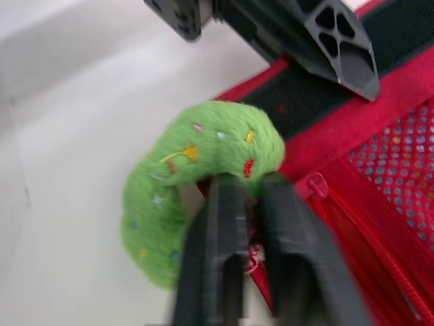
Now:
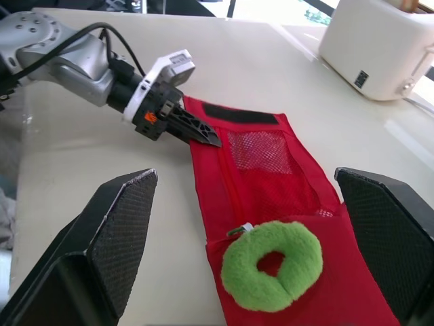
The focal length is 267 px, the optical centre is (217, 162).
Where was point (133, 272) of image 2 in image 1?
on the gripper
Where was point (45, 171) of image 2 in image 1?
[0, 94]
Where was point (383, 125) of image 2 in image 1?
out of view
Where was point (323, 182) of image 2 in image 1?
out of view
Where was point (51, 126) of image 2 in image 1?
out of view
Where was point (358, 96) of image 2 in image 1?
out of view
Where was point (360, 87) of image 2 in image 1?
out of view
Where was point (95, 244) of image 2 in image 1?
on the gripper
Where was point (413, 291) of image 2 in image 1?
on the gripper
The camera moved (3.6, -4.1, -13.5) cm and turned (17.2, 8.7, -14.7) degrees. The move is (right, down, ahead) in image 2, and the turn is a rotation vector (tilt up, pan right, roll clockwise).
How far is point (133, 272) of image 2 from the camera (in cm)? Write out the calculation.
In image 1: it moves with the camera, so can't triangulate
Depth by eye ≈ 7.7 cm
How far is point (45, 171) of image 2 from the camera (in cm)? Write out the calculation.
In image 1: (0, 94)
Lens distortion: small
With the camera's turn undone = (0, 94) rotated by (-17.2, -8.7, 14.7) degrees = (-42, 110)
Parallax in x = -42 - 45 = -87 px
Pixels from centre = -42 - 217 = -259 px
Depth = (focal length * move right - pixels from centre * move ahead) / parallax = (267 * 3.6 - (-259) * (-13.5)) / (-87) = (961.2 - 3496.5) / (-87) = -2535.3 / (-87) = 29.1 cm
